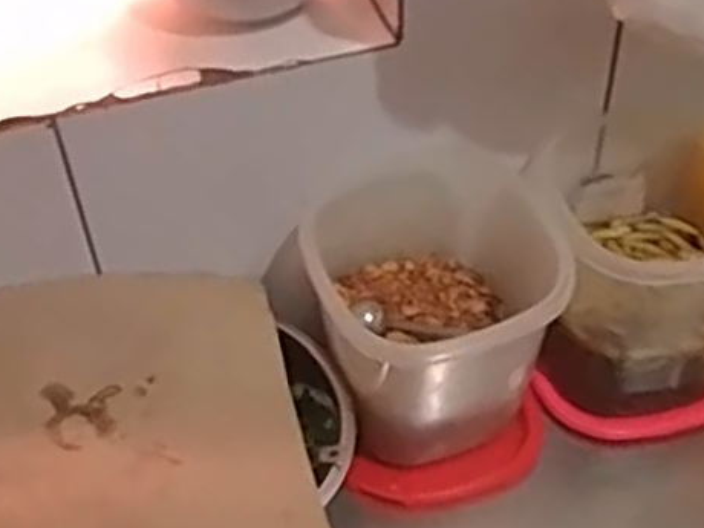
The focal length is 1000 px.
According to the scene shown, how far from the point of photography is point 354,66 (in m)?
0.68

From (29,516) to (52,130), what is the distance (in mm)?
253

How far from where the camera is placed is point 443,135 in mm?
733

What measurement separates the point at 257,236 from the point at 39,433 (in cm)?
21.7

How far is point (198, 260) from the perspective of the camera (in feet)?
2.50

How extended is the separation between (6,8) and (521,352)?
2.129 ft

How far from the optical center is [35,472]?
656mm

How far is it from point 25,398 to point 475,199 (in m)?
0.37

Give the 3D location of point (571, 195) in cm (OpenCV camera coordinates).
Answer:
(17.4, -5.5, 81.5)

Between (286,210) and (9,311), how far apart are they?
221mm

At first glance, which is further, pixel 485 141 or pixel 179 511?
pixel 485 141

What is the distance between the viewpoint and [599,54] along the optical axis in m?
0.72

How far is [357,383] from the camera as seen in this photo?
722mm

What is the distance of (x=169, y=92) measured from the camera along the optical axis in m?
0.66

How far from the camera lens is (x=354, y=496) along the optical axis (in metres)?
0.74

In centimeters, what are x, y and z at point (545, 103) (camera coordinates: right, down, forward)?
(13.8, -11.6, 73.4)

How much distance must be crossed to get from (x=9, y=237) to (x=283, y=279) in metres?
0.21

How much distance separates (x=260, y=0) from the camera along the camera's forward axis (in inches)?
27.15

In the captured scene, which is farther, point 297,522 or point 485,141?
point 485,141

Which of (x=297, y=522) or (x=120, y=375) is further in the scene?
(x=120, y=375)

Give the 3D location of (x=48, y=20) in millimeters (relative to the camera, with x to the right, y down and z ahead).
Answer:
(-318, -254, 1023)
